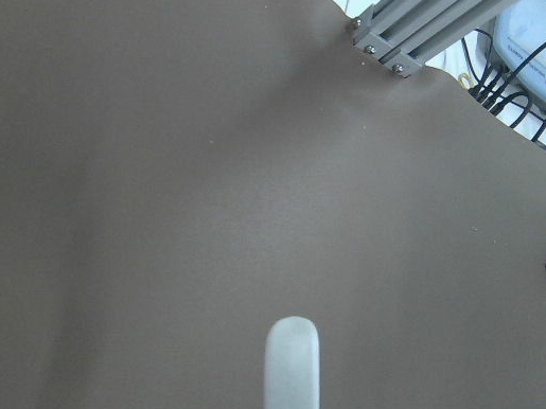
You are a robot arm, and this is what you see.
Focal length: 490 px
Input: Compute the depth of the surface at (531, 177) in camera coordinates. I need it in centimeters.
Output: The surface at (531, 177) is at a depth of 53.2 centimeters.
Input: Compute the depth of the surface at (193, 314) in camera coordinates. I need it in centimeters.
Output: The surface at (193, 314) is at a depth of 31.2 centimeters.
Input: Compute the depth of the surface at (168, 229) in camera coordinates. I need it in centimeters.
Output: The surface at (168, 229) is at a depth of 31.8 centimeters.
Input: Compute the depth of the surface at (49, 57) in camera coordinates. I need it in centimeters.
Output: The surface at (49, 57) is at a depth of 31.0 centimeters.
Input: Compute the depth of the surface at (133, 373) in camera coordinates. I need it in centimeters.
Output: The surface at (133, 373) is at a depth of 28.4 centimeters.
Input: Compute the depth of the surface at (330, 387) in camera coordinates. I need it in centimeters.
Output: The surface at (330, 387) is at a depth of 34.7 centimeters.
